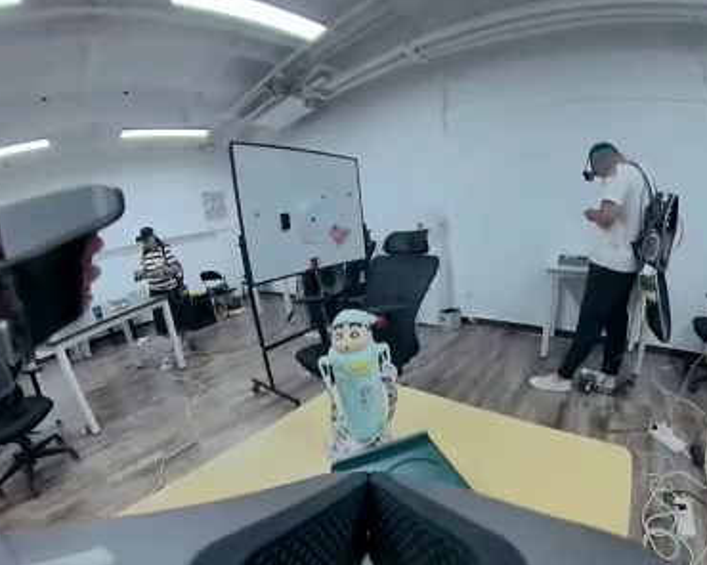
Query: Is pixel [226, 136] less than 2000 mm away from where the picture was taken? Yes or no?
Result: no
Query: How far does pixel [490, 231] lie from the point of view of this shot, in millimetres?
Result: 2549
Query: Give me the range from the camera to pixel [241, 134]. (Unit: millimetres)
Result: 4918
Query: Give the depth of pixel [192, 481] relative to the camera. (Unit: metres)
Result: 0.370
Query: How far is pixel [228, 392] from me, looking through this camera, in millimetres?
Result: 2023
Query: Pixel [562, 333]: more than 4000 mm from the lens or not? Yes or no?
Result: no
